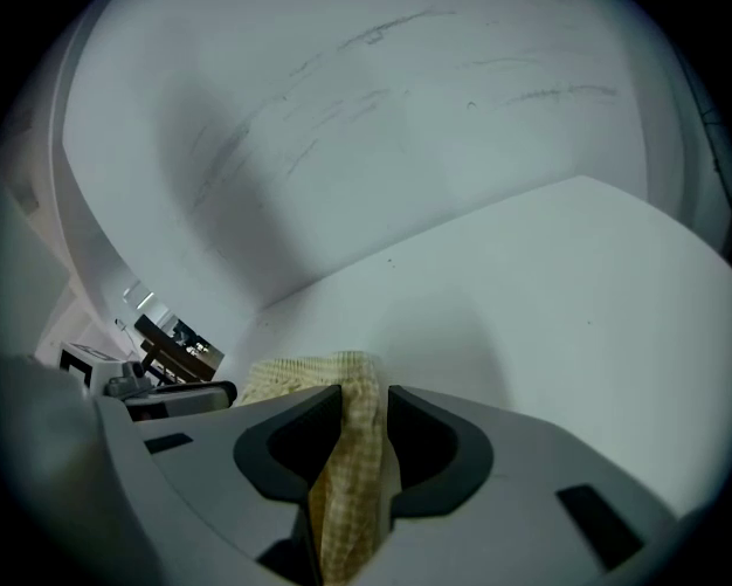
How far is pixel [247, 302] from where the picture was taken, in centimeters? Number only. 40.7
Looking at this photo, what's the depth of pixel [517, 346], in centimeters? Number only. 9.0
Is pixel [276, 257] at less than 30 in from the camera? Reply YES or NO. YES.
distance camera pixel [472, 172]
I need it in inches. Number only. 7.7
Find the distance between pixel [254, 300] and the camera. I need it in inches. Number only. 15.7
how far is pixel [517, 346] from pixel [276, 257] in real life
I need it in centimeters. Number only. 36.7
